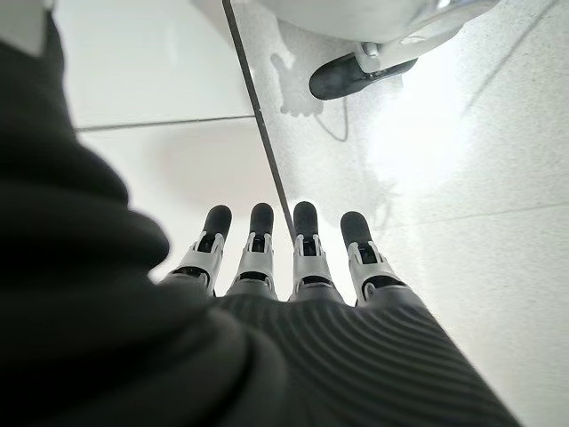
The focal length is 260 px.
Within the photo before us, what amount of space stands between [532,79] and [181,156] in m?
0.530

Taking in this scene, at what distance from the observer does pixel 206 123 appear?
350 mm

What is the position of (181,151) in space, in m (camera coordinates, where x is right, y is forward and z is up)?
(-0.091, 0.300, 0.072)

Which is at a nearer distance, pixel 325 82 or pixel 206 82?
pixel 206 82

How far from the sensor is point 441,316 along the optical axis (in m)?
0.570

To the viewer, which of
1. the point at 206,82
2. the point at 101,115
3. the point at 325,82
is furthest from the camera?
the point at 325,82

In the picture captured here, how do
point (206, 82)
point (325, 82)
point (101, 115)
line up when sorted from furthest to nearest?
point (325, 82), point (206, 82), point (101, 115)

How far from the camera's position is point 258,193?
0.441 m

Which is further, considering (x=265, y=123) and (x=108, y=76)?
(x=265, y=123)

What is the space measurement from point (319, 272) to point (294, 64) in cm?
51.3

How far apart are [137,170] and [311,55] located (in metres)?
0.413

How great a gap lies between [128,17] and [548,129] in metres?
0.604

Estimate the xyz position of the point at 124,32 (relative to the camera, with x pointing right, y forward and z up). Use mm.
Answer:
(-134, 256, 178)

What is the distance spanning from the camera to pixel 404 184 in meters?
0.511

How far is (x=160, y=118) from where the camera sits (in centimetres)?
28.0

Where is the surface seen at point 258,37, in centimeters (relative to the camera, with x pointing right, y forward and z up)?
(-0.7, 51.2, 34.4)

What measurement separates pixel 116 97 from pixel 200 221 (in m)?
0.146

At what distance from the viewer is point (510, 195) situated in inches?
17.81

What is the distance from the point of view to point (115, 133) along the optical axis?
0.230 meters

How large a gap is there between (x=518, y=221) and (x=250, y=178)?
479 mm

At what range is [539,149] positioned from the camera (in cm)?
41.6

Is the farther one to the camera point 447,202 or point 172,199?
point 447,202

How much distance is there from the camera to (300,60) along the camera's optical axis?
1.647 feet
